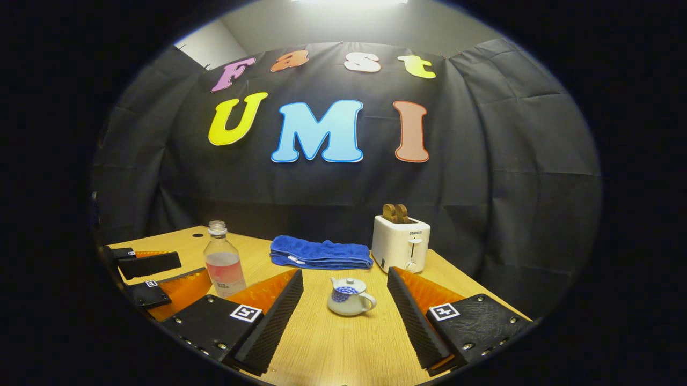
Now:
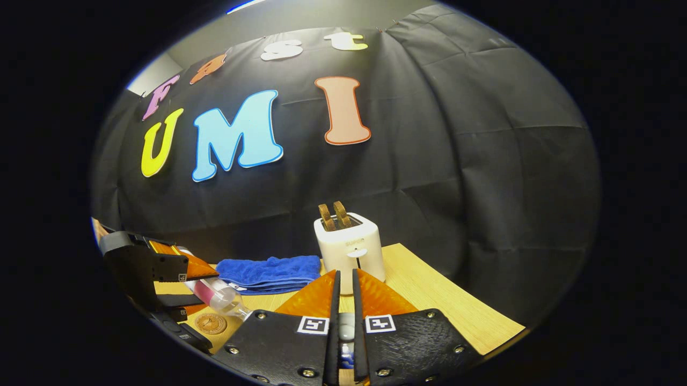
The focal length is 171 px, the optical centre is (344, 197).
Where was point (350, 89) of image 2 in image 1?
[419, 116]
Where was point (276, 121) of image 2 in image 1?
[360, 130]
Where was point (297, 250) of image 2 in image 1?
[349, 238]
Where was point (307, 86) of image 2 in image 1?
[386, 105]
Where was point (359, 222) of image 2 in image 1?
[415, 222]
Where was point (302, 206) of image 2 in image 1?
[365, 202]
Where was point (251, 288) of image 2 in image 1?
[310, 263]
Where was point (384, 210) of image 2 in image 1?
[426, 219]
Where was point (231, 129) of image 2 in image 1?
[318, 125]
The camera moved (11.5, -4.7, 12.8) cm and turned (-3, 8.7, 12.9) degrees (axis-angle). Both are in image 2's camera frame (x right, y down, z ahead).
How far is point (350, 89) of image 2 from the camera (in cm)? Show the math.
Match in image 1: (419, 116)
Lens distortion: too large to triangulate
Estimated depth ≈ 52.2 cm
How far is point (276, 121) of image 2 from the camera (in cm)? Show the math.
Match in image 1: (360, 130)
Lens distortion: too large to triangulate
Estimated depth ≈ 47.3 cm
